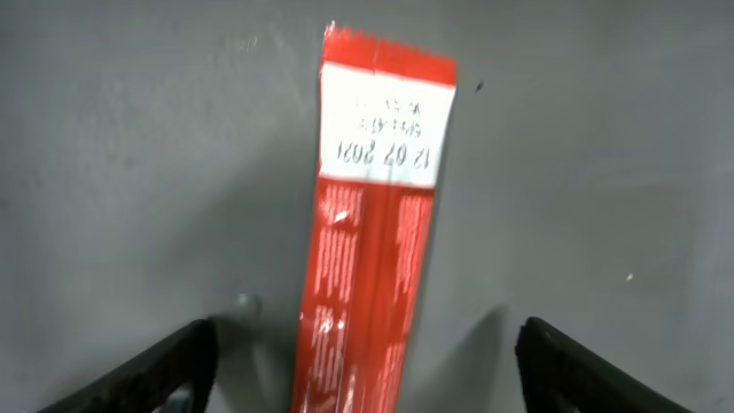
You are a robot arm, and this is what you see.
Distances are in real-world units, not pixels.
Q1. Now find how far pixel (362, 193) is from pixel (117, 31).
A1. 2.7 inches

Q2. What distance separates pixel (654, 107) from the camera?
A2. 4.3 inches

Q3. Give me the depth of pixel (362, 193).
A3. 3.6 inches

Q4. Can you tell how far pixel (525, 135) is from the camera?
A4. 4.1 inches

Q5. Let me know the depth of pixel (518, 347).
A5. 3.8 inches

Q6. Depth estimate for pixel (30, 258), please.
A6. 3.5 inches

